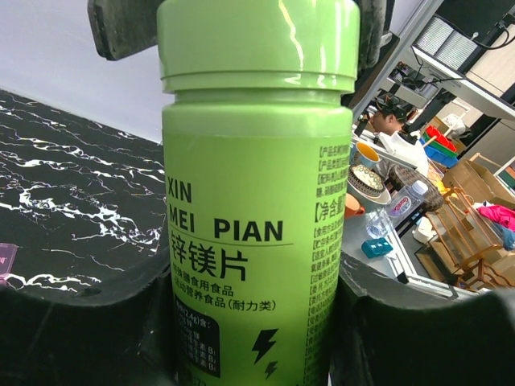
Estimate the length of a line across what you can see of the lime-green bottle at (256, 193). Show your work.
Real span ≈ 4.5 cm
Edge pixels: (166, 193), (344, 193)
Span in pixels = 344 − 166 = 178 px
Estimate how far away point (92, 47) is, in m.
0.639
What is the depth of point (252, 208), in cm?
6.8
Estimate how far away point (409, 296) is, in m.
0.072
